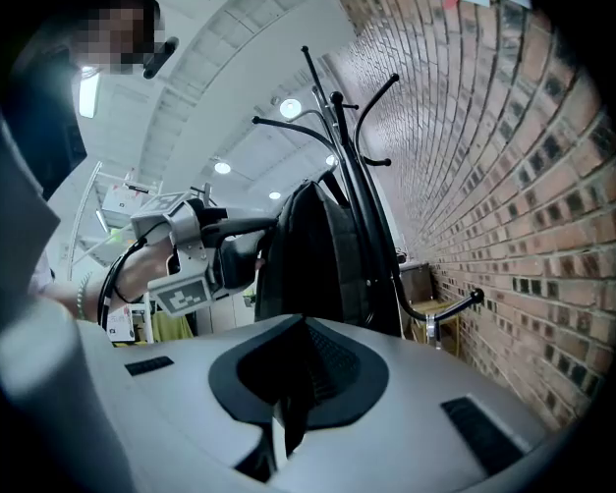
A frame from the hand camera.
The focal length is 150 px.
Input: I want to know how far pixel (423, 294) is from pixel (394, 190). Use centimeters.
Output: 195.5 cm
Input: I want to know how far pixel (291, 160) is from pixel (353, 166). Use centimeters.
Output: 541.5 cm
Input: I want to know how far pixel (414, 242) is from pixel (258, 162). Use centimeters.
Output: 516.0 cm
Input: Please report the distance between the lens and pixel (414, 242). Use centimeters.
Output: 220.7 cm
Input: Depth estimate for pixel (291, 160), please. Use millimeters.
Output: 4787 mm
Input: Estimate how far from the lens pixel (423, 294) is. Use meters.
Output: 1.359 m
